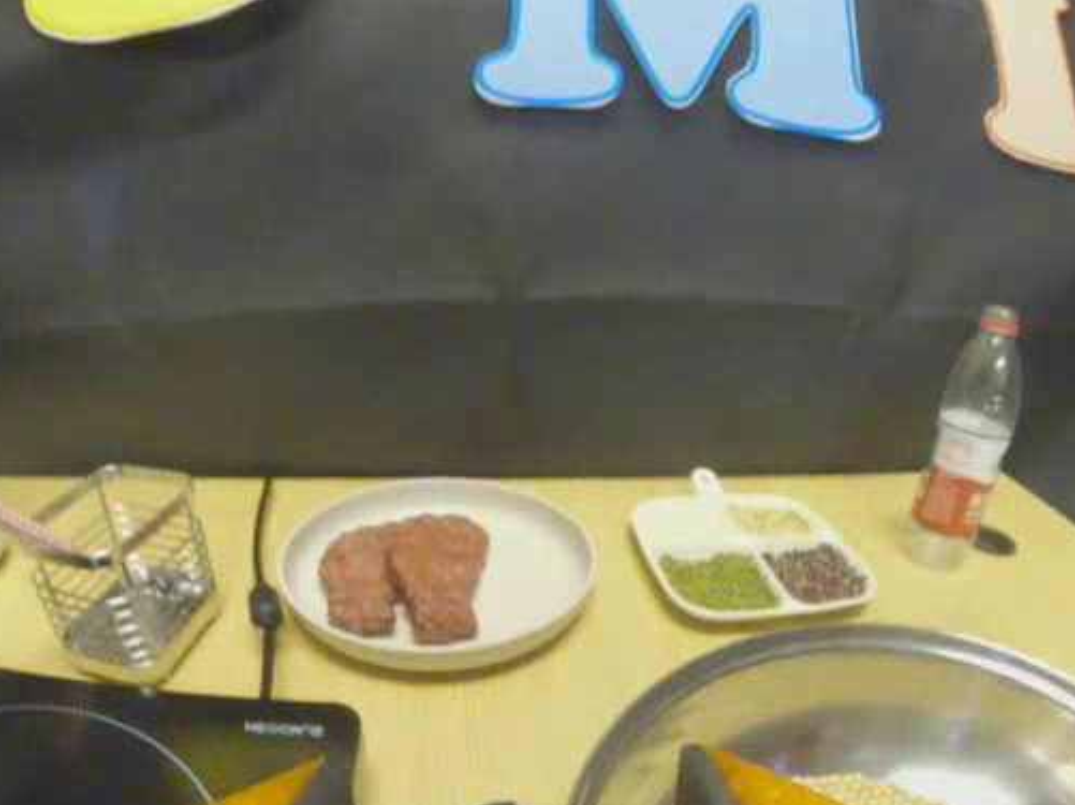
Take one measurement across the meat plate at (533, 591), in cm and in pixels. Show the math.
Physical span ≈ 21.6 cm
Edges: (277, 575), (593, 575)
Span in the image = 593 - 277 = 316 px
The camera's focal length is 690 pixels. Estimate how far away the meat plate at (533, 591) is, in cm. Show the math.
Distance = focal length × physical span / span in the image = 690 × 21.6 / 316 = 47.2 cm
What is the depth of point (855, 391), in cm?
60.7
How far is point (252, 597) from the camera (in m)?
0.393
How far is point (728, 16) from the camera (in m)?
0.449
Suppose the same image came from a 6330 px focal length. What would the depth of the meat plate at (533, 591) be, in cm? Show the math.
Distance = focal length × physical span / span in the image = 6330 × 21.6 / 316 = 432.7 cm
